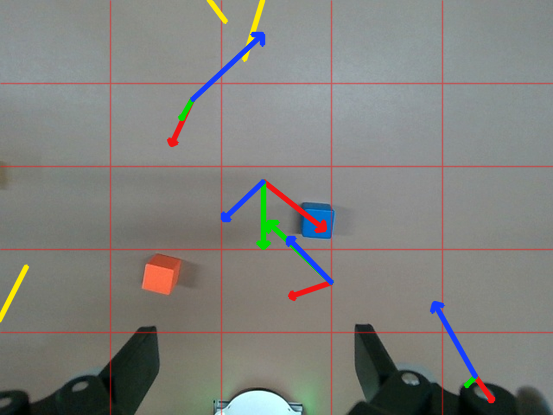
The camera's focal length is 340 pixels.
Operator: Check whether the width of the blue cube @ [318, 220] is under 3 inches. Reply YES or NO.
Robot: YES.
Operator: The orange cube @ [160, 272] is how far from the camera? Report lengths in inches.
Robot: The camera is 22.6 inches from the orange cube @ [160, 272].
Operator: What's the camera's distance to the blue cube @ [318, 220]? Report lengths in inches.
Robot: That's 21.6 inches.
